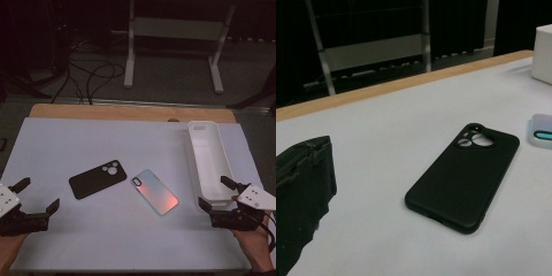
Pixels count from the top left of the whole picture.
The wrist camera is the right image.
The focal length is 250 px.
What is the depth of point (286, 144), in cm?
33.4
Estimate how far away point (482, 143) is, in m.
0.32
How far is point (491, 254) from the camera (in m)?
0.20
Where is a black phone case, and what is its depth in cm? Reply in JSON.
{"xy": [465, 176], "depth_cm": 26.4}
